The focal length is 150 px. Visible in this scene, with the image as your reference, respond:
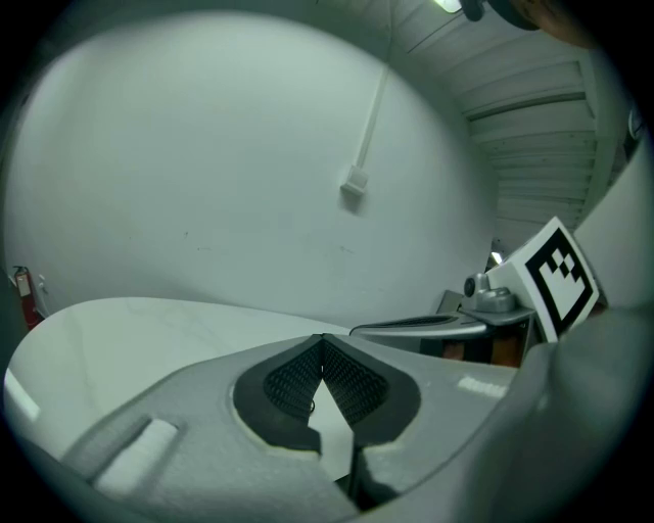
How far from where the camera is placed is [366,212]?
627mm

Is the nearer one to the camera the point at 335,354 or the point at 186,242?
the point at 335,354

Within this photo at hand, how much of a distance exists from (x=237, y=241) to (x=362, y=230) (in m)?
0.484

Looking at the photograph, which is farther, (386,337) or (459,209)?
(459,209)

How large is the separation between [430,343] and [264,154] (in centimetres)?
61.3

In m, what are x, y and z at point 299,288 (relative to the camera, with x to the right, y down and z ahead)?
(-0.098, 0.115, 0.591)

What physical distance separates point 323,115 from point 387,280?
2.605 feet

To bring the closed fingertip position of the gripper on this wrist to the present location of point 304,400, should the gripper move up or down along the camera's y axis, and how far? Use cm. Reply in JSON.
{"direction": "down", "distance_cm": 3.5}

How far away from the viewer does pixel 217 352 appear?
28.9 centimetres

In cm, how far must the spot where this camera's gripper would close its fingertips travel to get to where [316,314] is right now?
56.1

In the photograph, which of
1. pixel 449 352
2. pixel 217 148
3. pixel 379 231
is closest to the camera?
pixel 449 352

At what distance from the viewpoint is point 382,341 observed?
9.8cm

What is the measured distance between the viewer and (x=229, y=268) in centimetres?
48.5

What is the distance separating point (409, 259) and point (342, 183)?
539 mm

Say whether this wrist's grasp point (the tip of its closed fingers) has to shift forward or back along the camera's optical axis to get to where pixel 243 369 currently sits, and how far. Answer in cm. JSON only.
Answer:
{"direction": "back", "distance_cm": 5.6}

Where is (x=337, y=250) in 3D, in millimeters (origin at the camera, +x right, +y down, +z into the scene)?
(51, -34, 616)

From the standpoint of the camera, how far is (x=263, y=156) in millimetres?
446

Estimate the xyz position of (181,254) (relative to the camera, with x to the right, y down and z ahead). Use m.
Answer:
(-0.489, -0.014, 0.413)

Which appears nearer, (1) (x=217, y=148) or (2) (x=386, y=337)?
(2) (x=386, y=337)

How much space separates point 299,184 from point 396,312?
83.5 cm

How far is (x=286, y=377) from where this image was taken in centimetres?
6.3

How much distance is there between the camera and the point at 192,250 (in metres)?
0.427

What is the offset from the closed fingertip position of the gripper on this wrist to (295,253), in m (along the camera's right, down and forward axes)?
(-0.115, -0.073, 0.449)

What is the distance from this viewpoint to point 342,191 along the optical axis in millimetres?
571

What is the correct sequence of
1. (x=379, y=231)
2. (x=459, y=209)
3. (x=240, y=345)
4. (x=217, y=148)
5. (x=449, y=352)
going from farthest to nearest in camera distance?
1. (x=459, y=209)
2. (x=379, y=231)
3. (x=217, y=148)
4. (x=240, y=345)
5. (x=449, y=352)

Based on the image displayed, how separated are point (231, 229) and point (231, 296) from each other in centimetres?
24.1

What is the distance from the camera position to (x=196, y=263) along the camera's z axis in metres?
0.439
